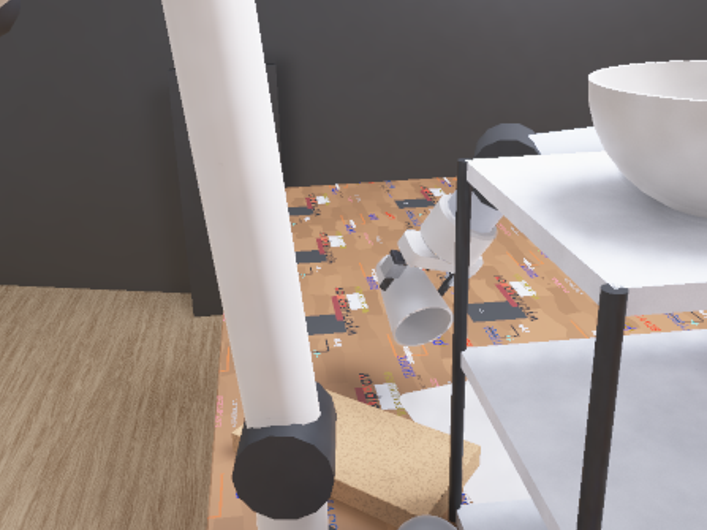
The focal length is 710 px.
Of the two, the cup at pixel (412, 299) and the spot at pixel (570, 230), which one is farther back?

cup at pixel (412, 299)

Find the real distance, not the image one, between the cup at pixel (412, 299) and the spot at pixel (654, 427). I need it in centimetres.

32.2

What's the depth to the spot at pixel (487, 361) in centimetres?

60.9

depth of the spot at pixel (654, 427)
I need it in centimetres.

52.3

